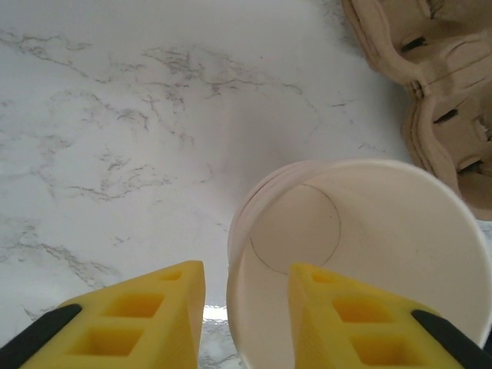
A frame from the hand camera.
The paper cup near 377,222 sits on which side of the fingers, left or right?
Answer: Right.
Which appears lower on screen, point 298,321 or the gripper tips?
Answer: Point 298,321.
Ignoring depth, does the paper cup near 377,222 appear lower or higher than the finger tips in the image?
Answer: Higher.
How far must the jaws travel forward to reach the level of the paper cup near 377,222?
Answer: About 6.2 cm.
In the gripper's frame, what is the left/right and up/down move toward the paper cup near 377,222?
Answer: Right by 6.8 cm, down by 2.4 cm.
